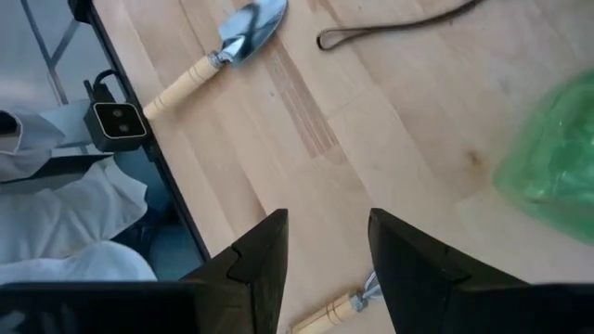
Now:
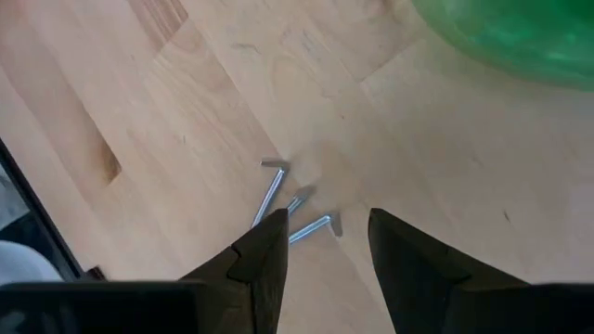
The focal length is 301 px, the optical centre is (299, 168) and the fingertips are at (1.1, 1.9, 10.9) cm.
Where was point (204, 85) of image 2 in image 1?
[342, 186]
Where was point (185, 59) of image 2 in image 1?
[331, 168]
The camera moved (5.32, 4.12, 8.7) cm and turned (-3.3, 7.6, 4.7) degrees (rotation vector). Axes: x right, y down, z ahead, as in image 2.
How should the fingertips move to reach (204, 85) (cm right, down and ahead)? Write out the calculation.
In image 1: (342, 186)
Lens distortion: small
Corrected for the turn = (342, 186) rotated by (3.3, -7.6, -4.7) degrees = (302, 167)
Disparity in x = 302 − 204 = 98 px
Pixels from centre = 302 − 299 = 3 px
Depth = (focal length × move right − pixels from centre × move ahead) / disparity = (301 × 5.32 − 3 × 8.7) / 98 = (1601.32 − 26.1) / 98 = 1575.22 / 98 = 16.1 cm
Right of the camera = (x − centre x) × depth / focal length = (204 − 299) × 16.1 / 301 = -5.1 cm
Down from the camera = (y − centre y) × depth / focal length = (85 − 168) × 16.1 / 301 = -4.4 cm
From the fingertips = (right, down, depth) − fingertips = (-5.1, -4.4, 16.1) − (1.1, 1.9, 10.9) = (-6.2, -6.3, 5.2) cm
Would closing now pinch that exact spot? no
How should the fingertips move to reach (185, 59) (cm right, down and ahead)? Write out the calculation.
In image 1: (331, 168)
Lens distortion: small
Corrected for the turn = (331, 168) rotated by (3.3, -7.6, -4.7) degrees = (290, 150)
Disparity in x = 290 − 185 = 105 px
Pixels from centre = 290 − 299 = -9 px
Depth = (focal length × move right − pixels from centre × move ahead) / disparity = (301 × 5.32 − (-9) × 8.7) / 105 = (1601.32 − (-78.3)) / 105 = 1679.62 / 105 = 16.0 cm
Right of the camera = (x − centre x) × depth / focal length = (185 − 299) × 16.0 / 301 = -6.1 cm
Down from the camera = (y − centre y) × depth / focal length = (59 − 168) × 16.0 / 301 = -5.8 cm
From the fingertips = (right, down, depth) − fingertips = (-6.1, -5.8, 16.0) − (1.1, 1.9, 10.9) = (-7.2, -7.7, 5.1) cm
Would closing now pinch that exact spot? no
